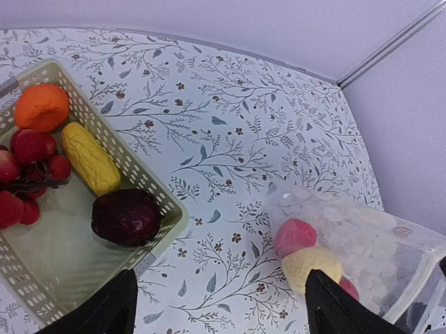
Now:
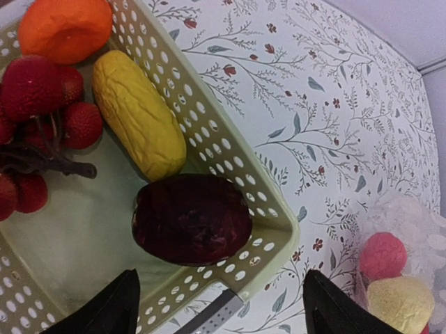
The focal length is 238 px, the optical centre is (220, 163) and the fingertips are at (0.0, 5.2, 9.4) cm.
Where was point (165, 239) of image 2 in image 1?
[108, 224]
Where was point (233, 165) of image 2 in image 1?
[144, 181]
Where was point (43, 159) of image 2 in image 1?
[40, 183]
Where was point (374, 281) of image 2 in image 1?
[286, 256]
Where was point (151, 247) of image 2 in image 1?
[102, 232]
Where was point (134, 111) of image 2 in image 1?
[87, 157]
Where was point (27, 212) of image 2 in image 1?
[27, 224]
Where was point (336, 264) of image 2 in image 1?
[260, 253]
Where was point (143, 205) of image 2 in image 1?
[95, 208]
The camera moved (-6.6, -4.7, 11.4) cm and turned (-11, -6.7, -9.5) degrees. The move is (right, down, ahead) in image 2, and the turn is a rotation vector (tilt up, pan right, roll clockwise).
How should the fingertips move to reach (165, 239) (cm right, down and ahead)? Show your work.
Same point in image 1: (108, 224)
Lens distortion: noticeable, but triangulation still works here
Corrected for the turn = (108, 224) rotated by (11, 6.7, 9.5) degrees = (138, 160)
Parallax in y = 160 - 239 = -79 px
Pixels from centre = 160 - 163 = -3 px
Depth = (focal length × move down - pixels from centre × move ahead) / parallax = (238 × (-4.7) - (-3) × 11.4) / (-79) = (-1118.6 - (-34.2)) / (-79) = -1084.4 / (-79) = 13.7 cm
Right of the camera ≈ -3.4 cm
Down from the camera ≈ 4.6 cm
From the fingertips = (right, down, depth) - fingertips = (-3.4, 4.6, 13.7) - (0.0, 5.2, 9.4) = (-3.4, -0.6, 4.3) cm
Is that point where the fingertips would close? no
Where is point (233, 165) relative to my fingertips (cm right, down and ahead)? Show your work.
Same point in image 1: (144, 181)
Lens distortion: too large to triangulate
Depth by eye ≈ 16.9 cm
Right of the camera = (x - centre x) × depth / focal length = (233 - 220) × 16.9 / 238 = 0.9 cm
Down from the camera = (y - centre y) × depth / focal length = (165 - 163) × 16.9 / 238 = 0.1 cm
From the fingertips = (right, down, depth) - fingertips = (0.9, 0.1, 16.9) - (0.0, 5.2, 9.4) = (0.9, -5.1, 7.5) cm
Is that point where the fingertips would close? no
